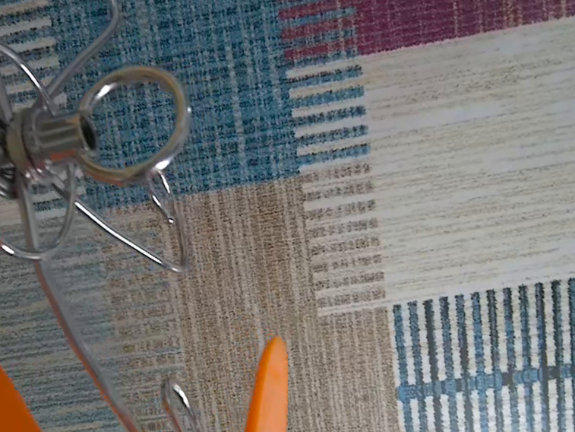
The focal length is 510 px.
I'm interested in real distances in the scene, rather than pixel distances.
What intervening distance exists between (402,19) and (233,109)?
0.155 m

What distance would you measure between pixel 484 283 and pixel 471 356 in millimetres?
64

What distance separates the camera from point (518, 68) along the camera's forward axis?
1.500 ft

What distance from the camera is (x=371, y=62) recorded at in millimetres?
451

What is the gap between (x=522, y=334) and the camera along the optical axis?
1.556ft

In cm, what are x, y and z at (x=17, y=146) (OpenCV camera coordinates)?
(-7.2, -1.7, 13.1)

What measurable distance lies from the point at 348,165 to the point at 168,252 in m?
0.175

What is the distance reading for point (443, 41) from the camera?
1.486 ft

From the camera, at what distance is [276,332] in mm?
465

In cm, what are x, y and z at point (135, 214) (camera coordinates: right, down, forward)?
(-13.9, -0.1, 45.0)

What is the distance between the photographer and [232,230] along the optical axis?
0.456m

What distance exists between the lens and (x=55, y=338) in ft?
1.492

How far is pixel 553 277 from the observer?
1.545ft

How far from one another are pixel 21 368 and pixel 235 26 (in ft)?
1.158

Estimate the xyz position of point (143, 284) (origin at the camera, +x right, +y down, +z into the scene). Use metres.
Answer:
(-0.135, 0.059, 0.455)

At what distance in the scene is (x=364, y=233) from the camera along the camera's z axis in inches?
18.13

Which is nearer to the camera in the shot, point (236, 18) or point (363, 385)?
point (236, 18)

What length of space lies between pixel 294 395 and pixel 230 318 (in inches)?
3.59
